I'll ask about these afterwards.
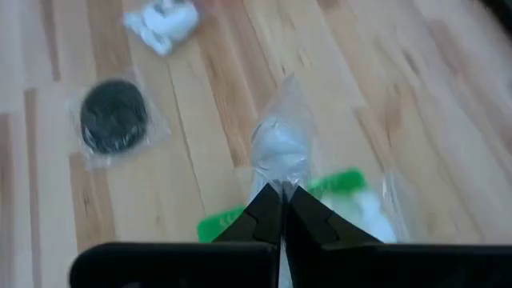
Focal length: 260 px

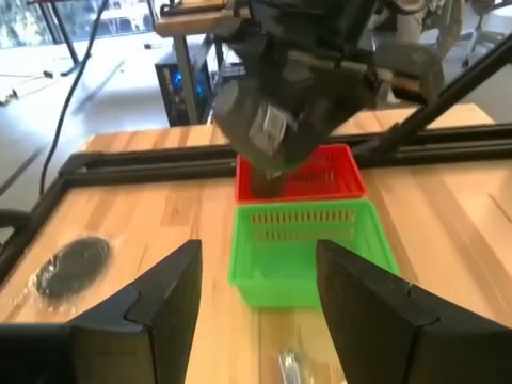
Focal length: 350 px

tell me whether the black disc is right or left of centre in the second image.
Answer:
left
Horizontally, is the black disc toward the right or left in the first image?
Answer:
left
